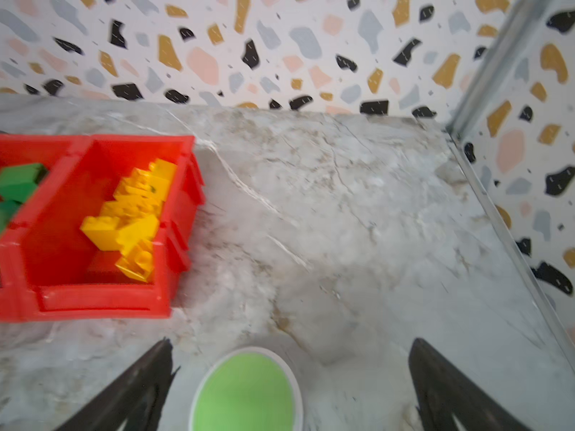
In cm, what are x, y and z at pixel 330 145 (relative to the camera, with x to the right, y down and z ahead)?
(7.3, -11.2, 40.9)

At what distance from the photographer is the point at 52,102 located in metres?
0.466

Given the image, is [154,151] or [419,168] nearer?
[154,151]

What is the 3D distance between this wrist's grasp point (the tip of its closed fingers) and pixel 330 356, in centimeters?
15.1

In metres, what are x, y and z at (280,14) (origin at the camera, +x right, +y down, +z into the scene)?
(-0.010, -0.301, 0.383)

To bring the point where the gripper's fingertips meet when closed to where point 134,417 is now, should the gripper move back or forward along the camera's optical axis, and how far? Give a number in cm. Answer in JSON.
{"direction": "back", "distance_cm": 1.8}

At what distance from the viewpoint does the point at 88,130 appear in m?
0.419

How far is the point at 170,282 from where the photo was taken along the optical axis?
235mm

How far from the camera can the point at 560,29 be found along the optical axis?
0.314 m

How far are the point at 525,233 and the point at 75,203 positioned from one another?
1.876 ft

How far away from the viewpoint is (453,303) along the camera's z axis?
0.253 metres

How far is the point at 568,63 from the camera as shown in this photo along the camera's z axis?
0.998 feet

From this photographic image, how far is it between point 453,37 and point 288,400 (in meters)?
0.522

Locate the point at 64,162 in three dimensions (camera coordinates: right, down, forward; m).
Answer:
(-0.227, -0.051, 0.251)

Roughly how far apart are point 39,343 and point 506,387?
16.56 inches

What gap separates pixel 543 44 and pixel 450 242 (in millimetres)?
308

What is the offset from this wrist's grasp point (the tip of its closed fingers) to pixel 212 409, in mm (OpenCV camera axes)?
(-53, 79, 78)

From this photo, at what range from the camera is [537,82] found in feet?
1.120

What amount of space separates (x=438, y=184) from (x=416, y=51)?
0.221 metres

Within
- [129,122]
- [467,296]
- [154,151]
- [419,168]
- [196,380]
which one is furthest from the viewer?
[129,122]

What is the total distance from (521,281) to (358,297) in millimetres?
192

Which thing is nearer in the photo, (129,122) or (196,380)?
(196,380)

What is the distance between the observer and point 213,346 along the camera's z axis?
8.89 inches

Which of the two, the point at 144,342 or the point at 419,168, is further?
the point at 419,168

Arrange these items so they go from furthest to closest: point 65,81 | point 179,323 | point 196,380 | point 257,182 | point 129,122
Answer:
point 65,81 → point 129,122 → point 257,182 → point 179,323 → point 196,380

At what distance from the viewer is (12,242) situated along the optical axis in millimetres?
195

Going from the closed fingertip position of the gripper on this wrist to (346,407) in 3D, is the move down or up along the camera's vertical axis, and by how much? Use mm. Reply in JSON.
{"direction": "down", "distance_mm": 99}
